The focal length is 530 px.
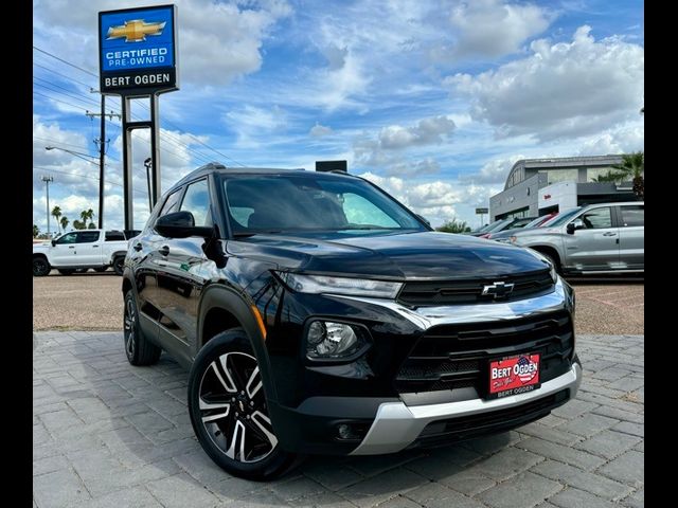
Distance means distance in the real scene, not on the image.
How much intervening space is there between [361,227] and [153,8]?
81.7 feet

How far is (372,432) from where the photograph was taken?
227 centimetres

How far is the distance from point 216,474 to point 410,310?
4.70ft

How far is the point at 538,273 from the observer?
276 cm

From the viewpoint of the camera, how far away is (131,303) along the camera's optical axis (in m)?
5.35

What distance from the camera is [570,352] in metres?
2.85

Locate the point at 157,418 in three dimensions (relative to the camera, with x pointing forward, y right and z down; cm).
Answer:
(376, -129, 117)

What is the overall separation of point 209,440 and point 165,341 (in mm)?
1492

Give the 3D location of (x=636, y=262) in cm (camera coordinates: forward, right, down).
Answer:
(1102, 615, 19)

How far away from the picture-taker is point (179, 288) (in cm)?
370

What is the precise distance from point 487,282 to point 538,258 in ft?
2.02

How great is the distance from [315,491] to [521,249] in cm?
172

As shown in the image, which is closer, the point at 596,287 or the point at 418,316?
the point at 418,316

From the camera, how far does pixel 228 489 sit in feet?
8.73

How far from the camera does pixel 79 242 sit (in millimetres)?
19234

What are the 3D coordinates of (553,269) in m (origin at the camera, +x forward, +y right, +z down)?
(2.98, 1.20, 0.09)

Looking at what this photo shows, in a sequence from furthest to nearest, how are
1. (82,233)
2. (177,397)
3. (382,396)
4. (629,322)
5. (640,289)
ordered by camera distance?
(82,233) → (640,289) → (629,322) → (177,397) → (382,396)

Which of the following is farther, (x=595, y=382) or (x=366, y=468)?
(x=595, y=382)

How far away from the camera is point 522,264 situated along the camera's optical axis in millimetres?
2730

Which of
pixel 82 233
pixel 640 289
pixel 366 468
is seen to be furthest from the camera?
pixel 82 233

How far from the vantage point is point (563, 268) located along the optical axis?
36.7 ft

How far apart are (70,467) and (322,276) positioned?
6.29 feet

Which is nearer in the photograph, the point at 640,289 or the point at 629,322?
the point at 629,322
